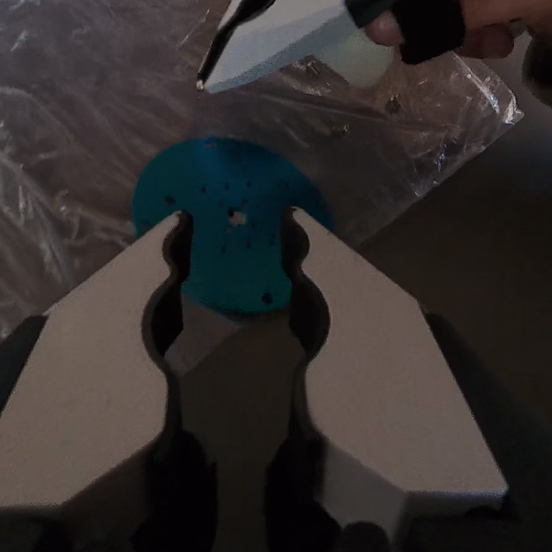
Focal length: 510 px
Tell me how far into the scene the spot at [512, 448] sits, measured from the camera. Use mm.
The depth is 73 millimeters.
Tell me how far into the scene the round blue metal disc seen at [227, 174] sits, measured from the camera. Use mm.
The depth is 204 millimeters.
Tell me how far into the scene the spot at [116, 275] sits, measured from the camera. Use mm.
The depth is 103 millimeters.
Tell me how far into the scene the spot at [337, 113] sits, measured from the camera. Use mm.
The depth is 251 millimeters.
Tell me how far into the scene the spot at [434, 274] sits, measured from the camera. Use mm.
The depth is 225 millimeters.
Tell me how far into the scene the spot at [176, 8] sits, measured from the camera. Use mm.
The depth is 246 millimeters.
